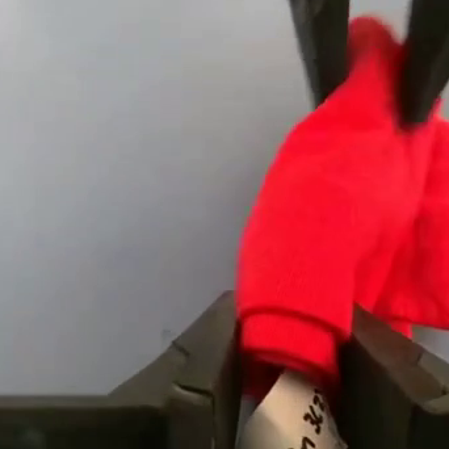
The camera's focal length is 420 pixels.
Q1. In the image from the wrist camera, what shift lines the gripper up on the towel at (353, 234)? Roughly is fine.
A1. Right: 13 millimetres, up: 24 millimetres

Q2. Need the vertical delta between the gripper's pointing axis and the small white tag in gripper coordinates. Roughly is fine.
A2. Down: 3 millimetres

